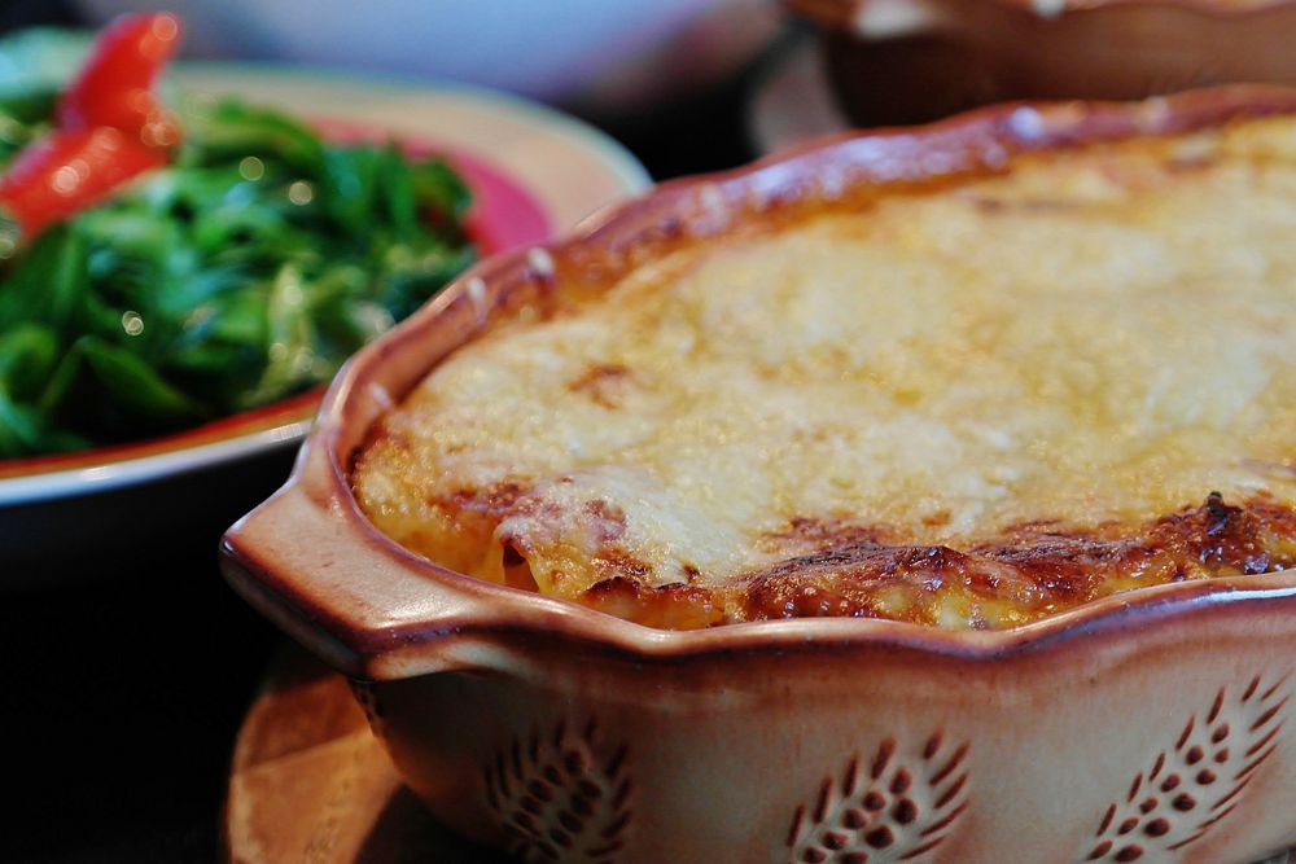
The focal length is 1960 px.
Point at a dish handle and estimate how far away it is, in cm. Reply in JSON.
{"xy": [350, 582], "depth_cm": 34.2}
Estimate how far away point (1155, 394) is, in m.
0.388
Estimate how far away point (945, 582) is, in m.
0.350
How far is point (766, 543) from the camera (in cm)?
36.5
